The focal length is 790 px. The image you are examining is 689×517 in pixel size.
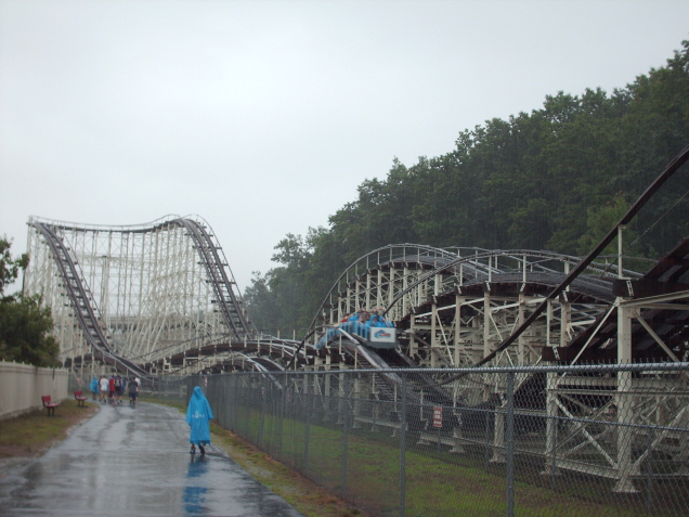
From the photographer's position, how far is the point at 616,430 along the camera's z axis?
5471 mm

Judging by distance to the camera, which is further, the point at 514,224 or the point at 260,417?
the point at 514,224

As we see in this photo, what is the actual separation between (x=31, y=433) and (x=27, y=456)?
4.62 m

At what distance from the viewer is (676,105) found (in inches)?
1786

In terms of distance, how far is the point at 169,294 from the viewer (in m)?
54.9

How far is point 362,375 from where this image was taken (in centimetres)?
1170

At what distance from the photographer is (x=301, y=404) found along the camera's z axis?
40.7 feet

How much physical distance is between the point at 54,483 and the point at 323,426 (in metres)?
3.77

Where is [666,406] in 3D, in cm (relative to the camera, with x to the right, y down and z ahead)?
(369, 170, 900)

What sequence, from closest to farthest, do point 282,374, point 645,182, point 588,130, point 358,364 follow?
point 282,374 < point 358,364 < point 645,182 < point 588,130

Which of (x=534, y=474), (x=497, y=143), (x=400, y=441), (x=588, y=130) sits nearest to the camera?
(x=534, y=474)

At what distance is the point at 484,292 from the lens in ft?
78.3

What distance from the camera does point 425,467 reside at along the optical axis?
7.45 metres

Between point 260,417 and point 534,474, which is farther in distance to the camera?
point 260,417

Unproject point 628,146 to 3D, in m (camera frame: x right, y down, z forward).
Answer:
(16.75, -6.57, 46.22)

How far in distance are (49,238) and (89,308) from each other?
623 centimetres

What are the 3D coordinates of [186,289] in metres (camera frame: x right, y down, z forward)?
(-10.90, 2.17, 54.33)

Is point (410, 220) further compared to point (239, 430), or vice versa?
point (410, 220)

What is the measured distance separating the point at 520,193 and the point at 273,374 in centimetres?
4636

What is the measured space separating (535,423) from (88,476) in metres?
8.03

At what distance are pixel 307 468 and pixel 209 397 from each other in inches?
680

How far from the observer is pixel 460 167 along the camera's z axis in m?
67.0

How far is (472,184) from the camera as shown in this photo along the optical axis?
65543 millimetres
